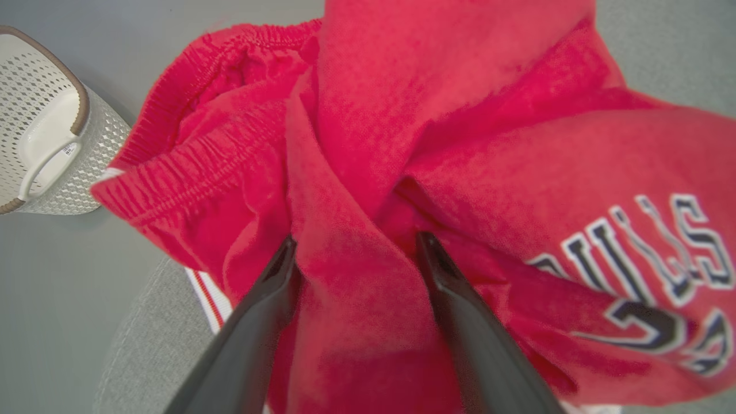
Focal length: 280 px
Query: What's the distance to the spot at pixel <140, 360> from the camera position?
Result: 14 cm
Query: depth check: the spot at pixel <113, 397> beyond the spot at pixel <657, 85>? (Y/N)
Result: N
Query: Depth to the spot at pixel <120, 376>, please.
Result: 14 cm
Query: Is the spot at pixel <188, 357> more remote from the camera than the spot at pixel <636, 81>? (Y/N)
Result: N
